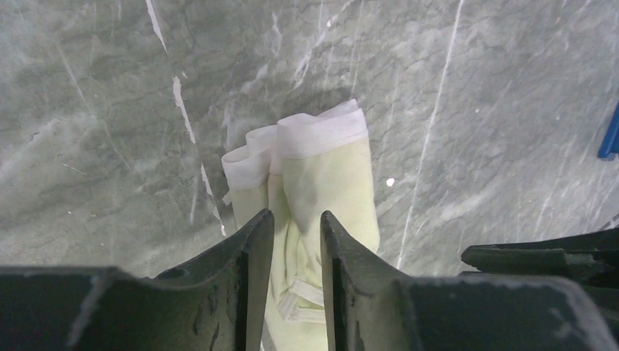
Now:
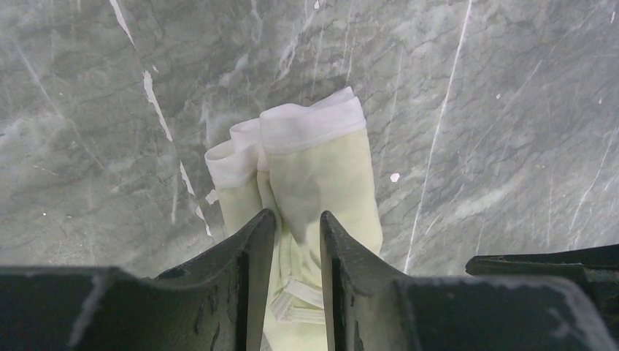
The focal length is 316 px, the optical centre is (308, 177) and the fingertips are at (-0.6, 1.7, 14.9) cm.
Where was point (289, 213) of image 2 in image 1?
[300, 216]
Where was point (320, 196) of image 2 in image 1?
[327, 199]
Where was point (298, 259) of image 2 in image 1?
[303, 260]
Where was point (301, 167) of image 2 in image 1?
[312, 172]
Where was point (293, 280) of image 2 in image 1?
[298, 280]
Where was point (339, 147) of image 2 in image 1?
[344, 154]
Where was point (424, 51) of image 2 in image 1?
[417, 68]
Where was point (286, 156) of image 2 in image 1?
[299, 161]
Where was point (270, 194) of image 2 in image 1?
[281, 196]
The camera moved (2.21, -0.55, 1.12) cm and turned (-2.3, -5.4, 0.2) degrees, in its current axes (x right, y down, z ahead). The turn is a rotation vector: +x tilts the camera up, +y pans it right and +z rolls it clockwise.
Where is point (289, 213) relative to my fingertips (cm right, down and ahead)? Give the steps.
In image 1: (300, 216)
Lens distortion: small
Corrected for the turn = (300, 216) rotated by (2.3, 5.4, -0.2) degrees = (330, 203)
Disparity in x = 330 − 289 = 41 px
Pixels from centre = 330 − 308 = 22 px
Depth = (focal length × move right − pixels from centre × move ahead) ÷ disparity = (316 × 2.21 − 22 × 1.12) ÷ 41 = (698.36 − 24.64) ÷ 41 = 673.72 ÷ 41 = 16.4 cm
Right of the camera = (x − centre x) × depth ÷ focal length = (289 − 308) × 16.4 ÷ 316 = -1.0 cm
Down from the camera = (y − centre y) × depth ÷ focal length = (213 − 177) × 16.4 ÷ 316 = 1.9 cm
From the fingertips = (right, down, depth) − fingertips = (-1.0, 1.9, 16.4) − (-0.6, 1.7, 14.9) = (-0.4, 0.2, 1.5) cm
Would the fingertips close on that exact spot? maybe
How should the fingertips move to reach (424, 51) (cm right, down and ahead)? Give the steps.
In image 1: (417, 68)
Lens distortion: small
Corrected for the turn = (417, 68) rotated by (2.3, 5.4, -0.2) degrees = (453, 49)
Disparity in x = 453 − 424 = 29 px
Pixels from centre = 453 − 308 = 145 px
Depth = (focal length × move right − pixels from centre × move ahead) ÷ disparity = (316 × 2.21 − 145 × 1.12) ÷ 29 = (698.36 − 162.4) ÷ 29 = 535.96 ÷ 29 = 18.5 cm
Right of the camera = (x − centre x) × depth ÷ focal length = (424 − 308) × 18.5 ÷ 316 = 6.8 cm
Down from the camera = (y − centre y) × depth ÷ focal length = (51 − 177) × 18.5 ÷ 316 = -7.4 cm
From the fingertips = (right, down, depth) − fingertips = (6.8, -7.4, 18.5) − (-0.6, 1.7, 14.9) = (7.4, -9.1, 3.6) cm
Would the fingertips close on that exact spot? no
